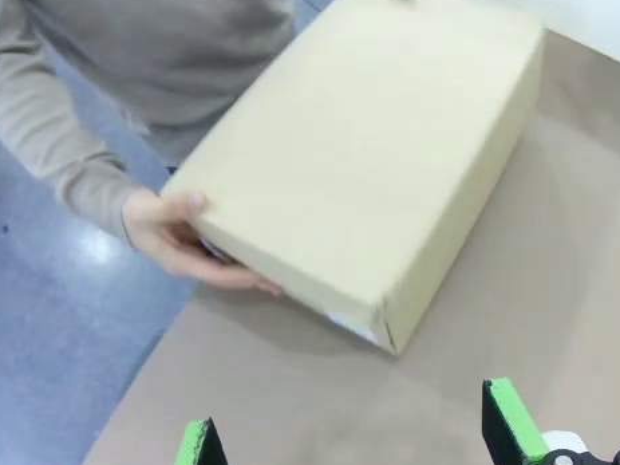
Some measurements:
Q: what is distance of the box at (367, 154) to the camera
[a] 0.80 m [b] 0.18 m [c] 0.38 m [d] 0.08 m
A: c
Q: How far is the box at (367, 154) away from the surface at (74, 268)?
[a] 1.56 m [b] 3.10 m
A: a
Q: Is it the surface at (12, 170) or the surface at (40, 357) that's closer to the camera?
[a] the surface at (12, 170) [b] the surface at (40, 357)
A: b
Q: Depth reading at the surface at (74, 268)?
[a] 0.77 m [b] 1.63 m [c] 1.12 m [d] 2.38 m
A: b
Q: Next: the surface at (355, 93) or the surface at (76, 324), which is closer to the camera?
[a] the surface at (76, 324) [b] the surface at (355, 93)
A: b
